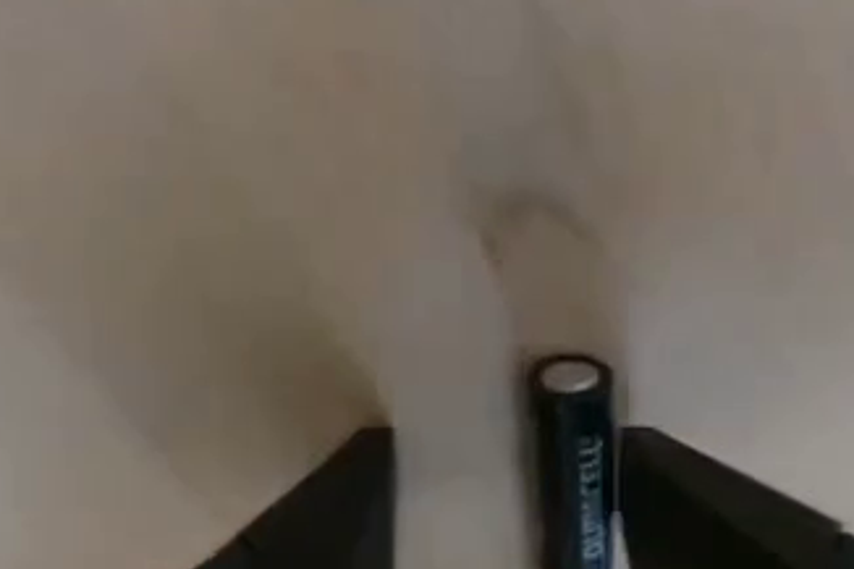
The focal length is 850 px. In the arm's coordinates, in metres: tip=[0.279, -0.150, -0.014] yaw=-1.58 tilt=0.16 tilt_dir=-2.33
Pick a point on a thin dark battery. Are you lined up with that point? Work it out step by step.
Thin dark battery: at (572, 444)
Spot straight below the gripper: (507, 462)
Offset right in the picture ≈ 0.004 m
Offset up in the picture ≈ 0.012 m
Picture right, in the arm's axes = (cos(yaw), sin(yaw)) = (cos(-1.58), sin(-1.58)) = (-0.009, -1.000)
Picture up, in the arm's axes = (-sin(yaw), cos(yaw)) = (1.000, -0.009)
Move = offset right × picture right + offset up × picture up = 0.004 × (-0.009, -1.000) + 0.012 × (1.000, -0.009) = (0.012, -0.004) m
New position = tip + move = (0.279, -0.150) + (0.012, -0.004) = (0.291, -0.154) m
Distance to move = √(0.012² + (-0.004)²) = 0.013 m
Lined up (within 0.02 m)? 0.013 < 0.02, so yes
